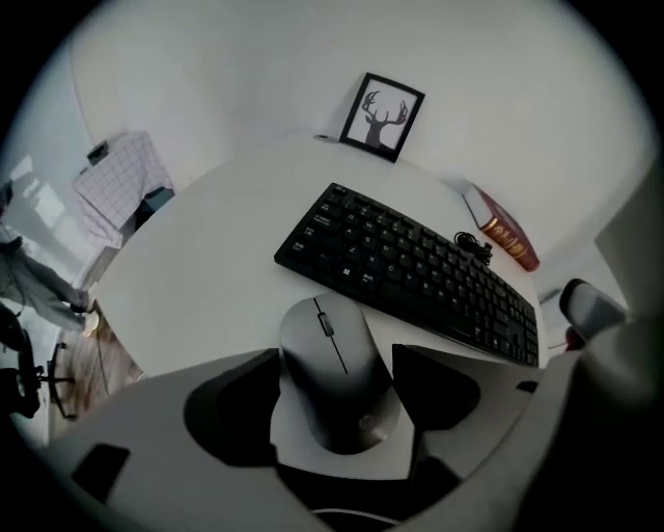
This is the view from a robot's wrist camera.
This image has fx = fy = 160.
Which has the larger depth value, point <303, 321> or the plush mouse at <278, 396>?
I'd need a view that shows the plush mouse, and this one doesn't.
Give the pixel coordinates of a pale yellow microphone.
I don't see a pale yellow microphone.
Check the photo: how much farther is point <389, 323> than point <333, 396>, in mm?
About 38 millimetres further away.
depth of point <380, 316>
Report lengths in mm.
I'd estimate 126 millimetres.
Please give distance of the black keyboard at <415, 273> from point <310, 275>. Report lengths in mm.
Approximately 98 millimetres.
